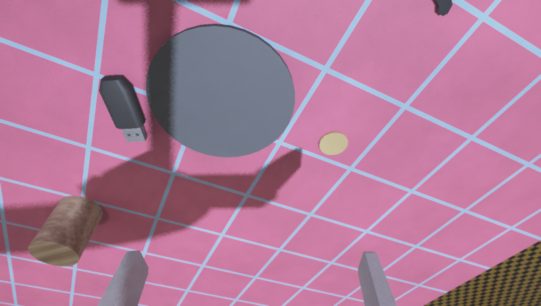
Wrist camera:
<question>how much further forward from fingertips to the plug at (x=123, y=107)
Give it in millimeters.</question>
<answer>79 millimeters</answer>
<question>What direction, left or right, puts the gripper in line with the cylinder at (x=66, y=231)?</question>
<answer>Left</answer>
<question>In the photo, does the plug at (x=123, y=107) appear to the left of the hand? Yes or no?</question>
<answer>Yes</answer>
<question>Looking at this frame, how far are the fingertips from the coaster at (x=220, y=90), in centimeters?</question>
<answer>9.5 centimeters</answer>
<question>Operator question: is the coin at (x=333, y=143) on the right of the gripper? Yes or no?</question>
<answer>Yes</answer>
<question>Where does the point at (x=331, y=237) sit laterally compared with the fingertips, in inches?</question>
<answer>2.5 inches right</answer>
